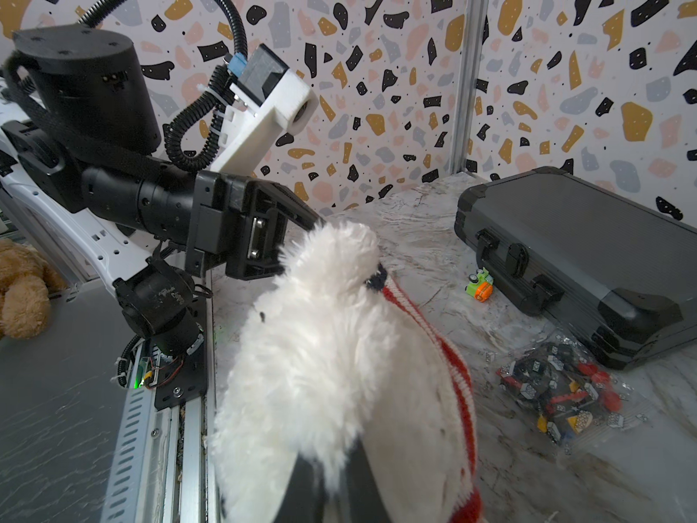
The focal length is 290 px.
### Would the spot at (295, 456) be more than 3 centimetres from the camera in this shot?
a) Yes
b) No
a) Yes

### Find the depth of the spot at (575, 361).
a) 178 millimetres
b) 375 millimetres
b) 375 millimetres

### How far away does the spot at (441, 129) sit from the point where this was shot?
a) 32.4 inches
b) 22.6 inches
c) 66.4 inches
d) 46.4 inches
a) 32.4 inches

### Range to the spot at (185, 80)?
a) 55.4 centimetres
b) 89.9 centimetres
a) 55.4 centimetres

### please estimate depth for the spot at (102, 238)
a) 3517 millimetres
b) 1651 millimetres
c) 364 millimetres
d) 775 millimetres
c) 364 millimetres

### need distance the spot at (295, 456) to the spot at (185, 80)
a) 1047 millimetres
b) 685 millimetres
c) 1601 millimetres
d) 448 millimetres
b) 685 millimetres

